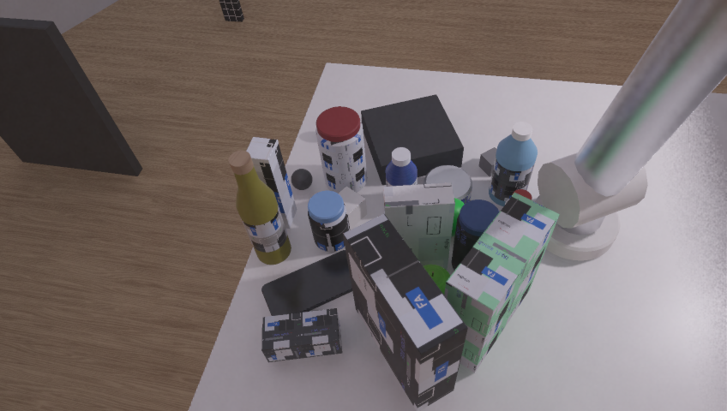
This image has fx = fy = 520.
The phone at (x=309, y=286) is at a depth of 82.7 cm.
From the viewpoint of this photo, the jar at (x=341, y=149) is 84.4 cm away.
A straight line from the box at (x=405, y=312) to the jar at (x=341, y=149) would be 35.5 cm long.
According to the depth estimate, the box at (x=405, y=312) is 56.9 cm from the camera.
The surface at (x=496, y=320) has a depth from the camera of 64.5 cm.
